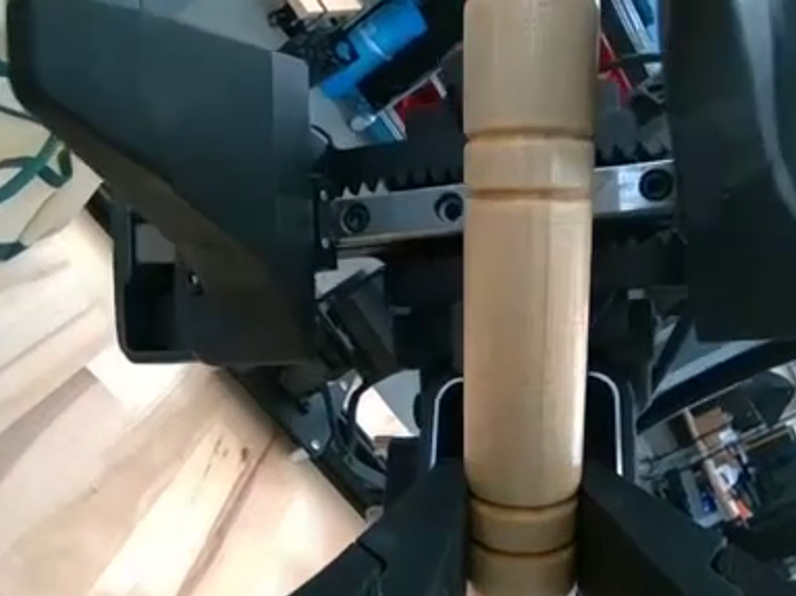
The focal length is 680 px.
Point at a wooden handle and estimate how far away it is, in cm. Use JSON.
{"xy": [531, 38], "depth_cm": 8.2}
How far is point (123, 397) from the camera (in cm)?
45.4
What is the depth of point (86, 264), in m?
0.484
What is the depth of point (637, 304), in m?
0.156
